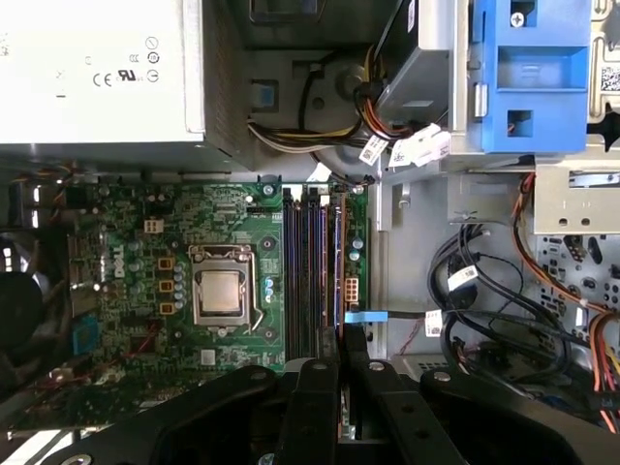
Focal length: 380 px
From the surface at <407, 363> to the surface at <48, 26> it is 31.8 cm.
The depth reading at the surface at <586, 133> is 16.5 cm.
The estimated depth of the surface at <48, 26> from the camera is 16.0 cm.
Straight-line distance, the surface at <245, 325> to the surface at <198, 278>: 5.5 cm.
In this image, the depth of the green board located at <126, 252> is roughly 31.1 cm.
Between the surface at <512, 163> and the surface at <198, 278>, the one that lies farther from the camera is the surface at <198, 278>.
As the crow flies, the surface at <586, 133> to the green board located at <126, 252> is 31.3 cm.
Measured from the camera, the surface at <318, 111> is 31.3 cm away.
